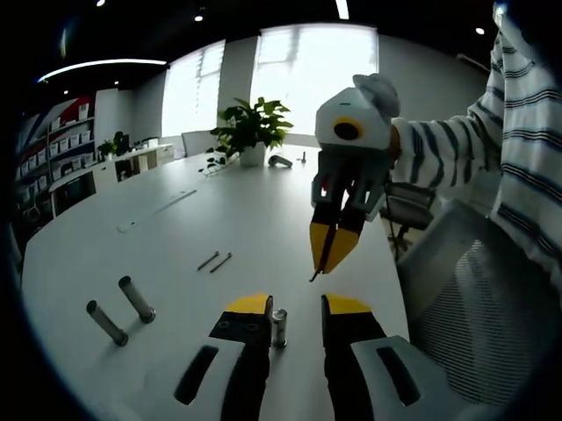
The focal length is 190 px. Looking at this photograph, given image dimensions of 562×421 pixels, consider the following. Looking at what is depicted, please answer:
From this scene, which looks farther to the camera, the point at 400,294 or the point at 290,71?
the point at 290,71

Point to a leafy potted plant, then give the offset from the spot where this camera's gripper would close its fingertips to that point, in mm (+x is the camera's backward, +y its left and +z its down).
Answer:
(250, 131), offset (-676, 206, -451)

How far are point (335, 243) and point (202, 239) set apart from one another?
0.867 ft

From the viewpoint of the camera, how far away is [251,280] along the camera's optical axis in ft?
0.825

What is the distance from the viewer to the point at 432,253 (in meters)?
0.243

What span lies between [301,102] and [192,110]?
2086 millimetres

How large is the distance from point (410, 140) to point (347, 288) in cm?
22.3

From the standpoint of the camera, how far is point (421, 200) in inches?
57.87

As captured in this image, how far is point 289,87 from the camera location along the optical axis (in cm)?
214.3

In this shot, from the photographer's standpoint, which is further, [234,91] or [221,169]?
[234,91]

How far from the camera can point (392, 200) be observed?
1410 millimetres

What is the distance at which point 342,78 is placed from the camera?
75.48 inches

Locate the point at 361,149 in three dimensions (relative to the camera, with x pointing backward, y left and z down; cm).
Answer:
(-16.7, -6.6, -6.4)

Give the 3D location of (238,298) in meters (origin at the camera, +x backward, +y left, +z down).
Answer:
(-0.218, 0.073, 0.109)

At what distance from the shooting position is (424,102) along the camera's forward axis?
1666 millimetres

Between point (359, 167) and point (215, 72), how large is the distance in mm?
3487

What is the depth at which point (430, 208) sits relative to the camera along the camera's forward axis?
4.689ft

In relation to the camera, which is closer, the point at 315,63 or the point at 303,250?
the point at 303,250
